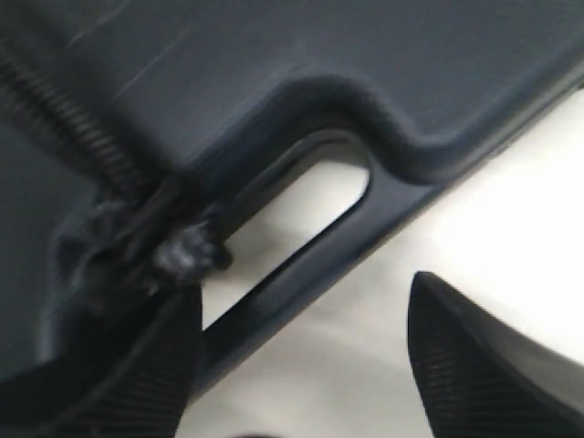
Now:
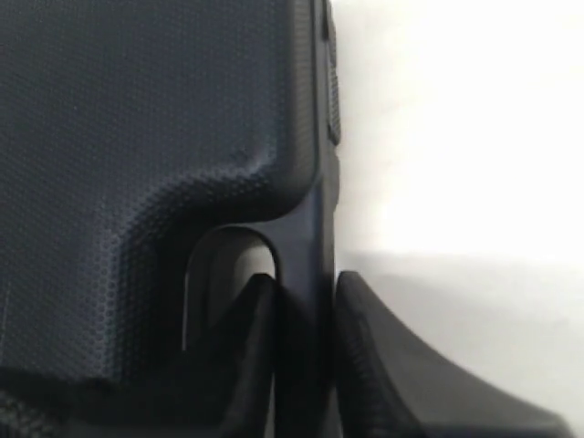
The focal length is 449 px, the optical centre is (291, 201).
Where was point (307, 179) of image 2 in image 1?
moved
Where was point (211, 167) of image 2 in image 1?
moved
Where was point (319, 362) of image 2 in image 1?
on the gripper
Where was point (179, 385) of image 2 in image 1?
on the gripper
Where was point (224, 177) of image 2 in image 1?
moved
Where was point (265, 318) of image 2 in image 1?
on the gripper
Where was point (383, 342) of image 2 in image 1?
on the gripper
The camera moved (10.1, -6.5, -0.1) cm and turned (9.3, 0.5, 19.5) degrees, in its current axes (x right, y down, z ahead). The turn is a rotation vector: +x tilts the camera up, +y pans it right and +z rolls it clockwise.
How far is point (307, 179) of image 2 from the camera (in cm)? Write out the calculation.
Match in image 1: it moved, so can't triangulate
Estimated depth ≈ 10.0 cm
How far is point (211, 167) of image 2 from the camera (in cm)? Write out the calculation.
Match in image 1: it moved, so can't triangulate
Estimated depth ≈ 10.1 cm
